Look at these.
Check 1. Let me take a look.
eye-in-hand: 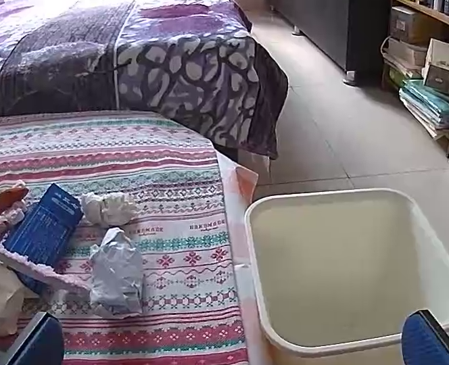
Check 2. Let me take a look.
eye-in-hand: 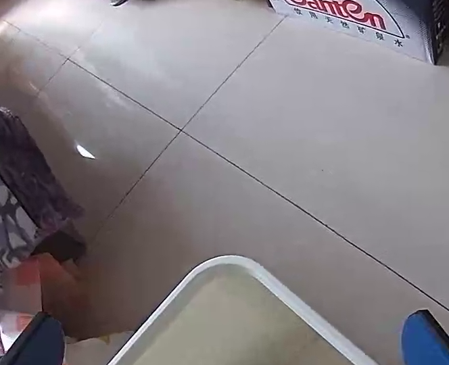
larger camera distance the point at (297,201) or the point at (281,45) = the point at (281,45)
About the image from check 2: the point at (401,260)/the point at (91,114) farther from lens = the point at (91,114)
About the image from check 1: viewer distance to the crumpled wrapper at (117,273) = 36.3 cm
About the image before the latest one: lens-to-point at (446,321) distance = 38.2 cm
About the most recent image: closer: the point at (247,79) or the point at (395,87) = the point at (395,87)
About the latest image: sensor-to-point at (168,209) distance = 69.8 cm
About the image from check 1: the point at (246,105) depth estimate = 79.7 cm
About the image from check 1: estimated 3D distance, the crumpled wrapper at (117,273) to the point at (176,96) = 49.1 cm
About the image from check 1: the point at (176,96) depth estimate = 78.8 cm
